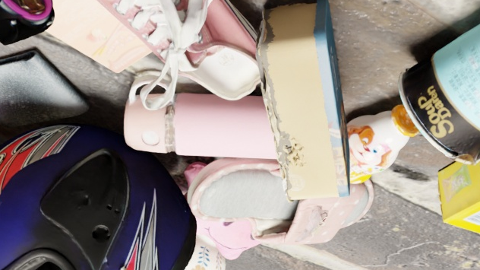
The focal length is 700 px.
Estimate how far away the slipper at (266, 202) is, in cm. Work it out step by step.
Edges: (187, 200), (373, 200)
True span across the view ≈ 21.3 cm
Span in pixels = 373 - 187 = 186 px
Depth = focal length · true span / span in pixels = 700 · 21.3 / 186 = 80.2 cm
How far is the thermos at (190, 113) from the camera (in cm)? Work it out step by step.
Edges: (124, 110), (272, 131)
True span across the view ≈ 15.4 cm
Span in pixels = √((272 - 124)² + (131 - 110)²) = 149 px
Depth = focal length · true span / span in pixels = 700 · 15.4 / 149 = 72.3 cm
